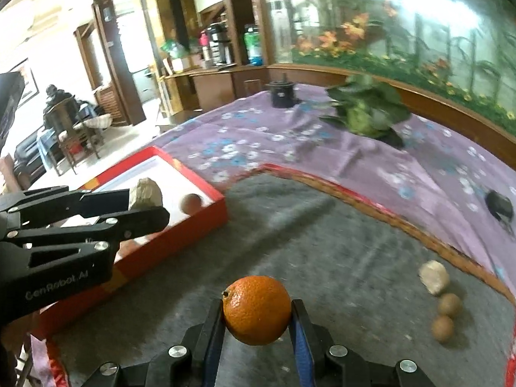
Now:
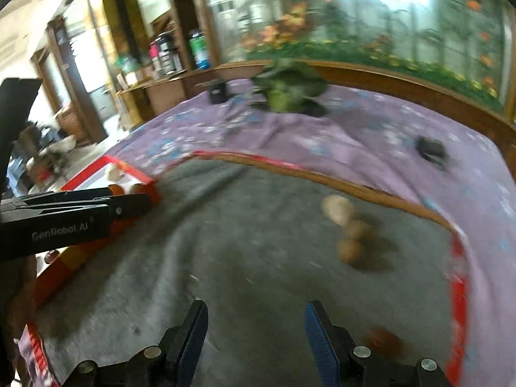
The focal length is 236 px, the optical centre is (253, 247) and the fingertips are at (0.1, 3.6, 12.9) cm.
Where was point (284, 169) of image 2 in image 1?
[375, 211]
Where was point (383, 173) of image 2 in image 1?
[465, 232]
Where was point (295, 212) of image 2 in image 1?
[388, 270]
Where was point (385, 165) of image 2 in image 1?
[465, 221]
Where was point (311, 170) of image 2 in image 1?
[404, 219]
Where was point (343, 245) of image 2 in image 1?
[439, 322]
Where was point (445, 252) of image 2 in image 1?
[508, 329]
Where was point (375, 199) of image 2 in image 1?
[461, 264]
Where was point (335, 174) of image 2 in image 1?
[426, 227]
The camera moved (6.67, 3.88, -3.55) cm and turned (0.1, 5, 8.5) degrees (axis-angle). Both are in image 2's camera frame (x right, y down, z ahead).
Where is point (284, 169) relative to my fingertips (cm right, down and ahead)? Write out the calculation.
Match in image 1: (375, 211)
Lens distortion: too large to triangulate
Depth by eye ≈ 27.3 cm
Right of the camera ≈ 3.8 cm
Down from the camera ≈ -9.5 cm
Offset = (right, down, depth) - fingertips = (3.8, -9.5, 27.3) - (0.1, 3.6, 12.9) = (3.7, -13.1, 14.4) cm
Between the fingers? no
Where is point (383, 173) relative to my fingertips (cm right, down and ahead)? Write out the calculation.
Match in image 1: (465, 232)
Lens distortion: too large to triangulate
Depth by eye ≈ 24.9 cm
Right of the camera ≈ 16.1 cm
Down from the camera ≈ -9.2 cm
Offset = (right, down, depth) - fingertips = (16.1, -9.2, 24.9) - (0.1, 3.6, 12.9) = (16.0, -12.8, 12.0) cm
Between the fingers? no
